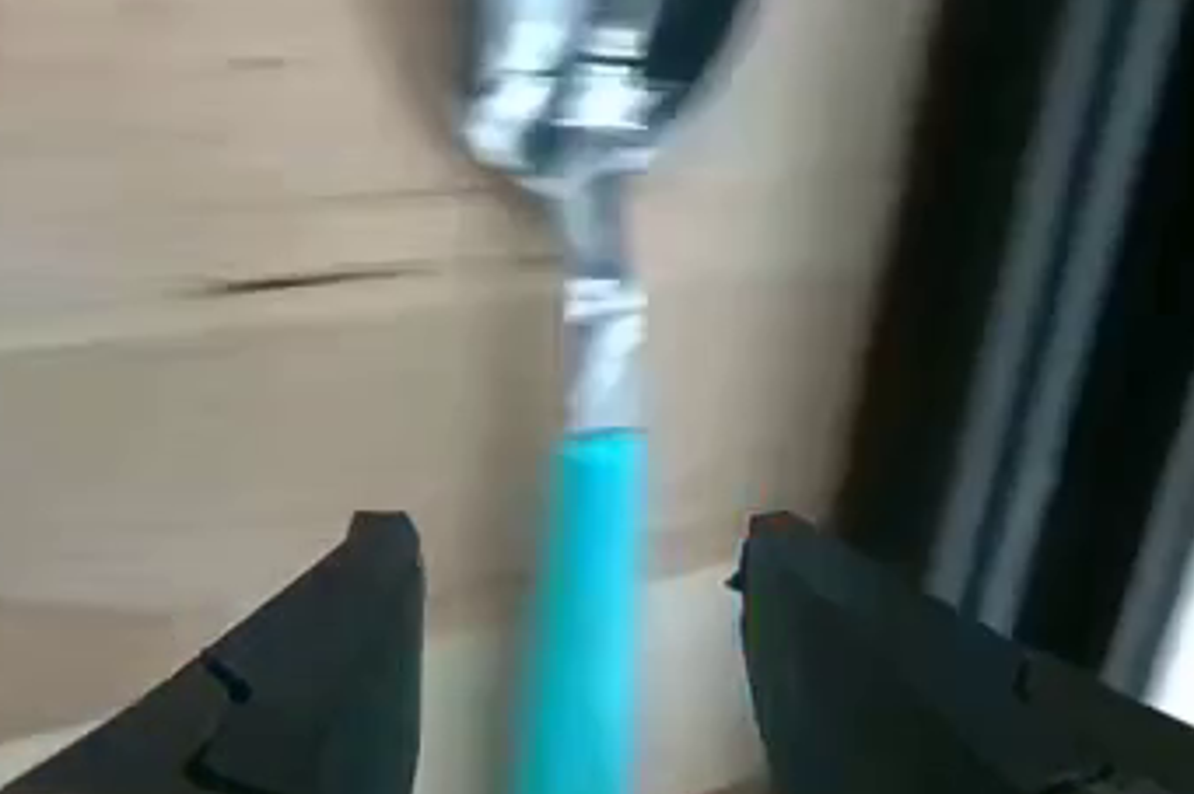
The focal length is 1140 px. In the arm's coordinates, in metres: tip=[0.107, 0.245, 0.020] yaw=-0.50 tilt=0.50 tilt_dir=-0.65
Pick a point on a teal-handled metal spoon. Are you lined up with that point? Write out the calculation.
Teal-handled metal spoon: at (589, 281)
Going straight down, the gripper lands at: (461, 436)
Error right in the picture ≈ 0.014 m
Error up in the picture ≈ 0.018 m
Picture right, in the arm's axes = (cos(yaw), sin(yaw)) = (cos(-0.50), sin(-0.50)) = (0.878, -0.479)
Picture up, in the arm's axes = (-sin(yaw), cos(yaw)) = (0.479, 0.878)
Move = error right × picture right + error up × picture up = 0.014 × (0.878, -0.479) + 0.018 × (0.479, 0.878) = (0.021, 0.009) m
Target = tip + move = (0.107, 0.245) + (0.021, 0.009) = (0.128, 0.254) m
Length of the move = √(0.021² + 0.009²) = 0.023 m
Lined up (within 0.02 m)? 0.023 ≥ 0.02, so no
